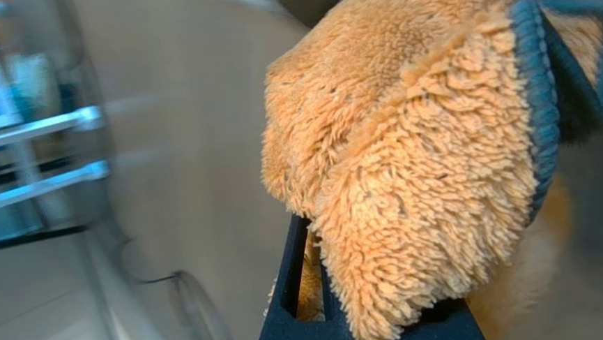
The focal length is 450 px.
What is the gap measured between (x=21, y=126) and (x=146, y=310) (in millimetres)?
675

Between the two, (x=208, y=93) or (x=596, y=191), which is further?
(x=208, y=93)

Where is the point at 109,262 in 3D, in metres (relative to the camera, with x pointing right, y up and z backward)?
(-0.690, -0.336, -1.604)

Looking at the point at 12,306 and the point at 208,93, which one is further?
the point at 12,306

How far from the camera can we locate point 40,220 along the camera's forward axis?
1743 mm

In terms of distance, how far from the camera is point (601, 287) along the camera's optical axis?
24.8 cm

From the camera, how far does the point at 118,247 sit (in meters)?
1.363

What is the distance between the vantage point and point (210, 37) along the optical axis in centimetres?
50.1

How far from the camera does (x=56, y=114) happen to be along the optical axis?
1.311 metres

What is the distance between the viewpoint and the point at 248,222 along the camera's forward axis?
1.922ft

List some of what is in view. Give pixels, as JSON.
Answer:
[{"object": "cloth", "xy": [413, 153]}]

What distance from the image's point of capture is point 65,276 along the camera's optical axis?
1950 millimetres

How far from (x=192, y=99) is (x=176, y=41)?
73 millimetres

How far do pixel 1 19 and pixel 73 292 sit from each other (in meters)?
1.139

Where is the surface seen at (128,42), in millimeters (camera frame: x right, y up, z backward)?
(-267, 195, -709)

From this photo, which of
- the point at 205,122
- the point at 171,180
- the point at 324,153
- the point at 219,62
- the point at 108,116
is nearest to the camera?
the point at 324,153

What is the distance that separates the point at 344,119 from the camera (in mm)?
91

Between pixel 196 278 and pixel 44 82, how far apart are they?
0.800m
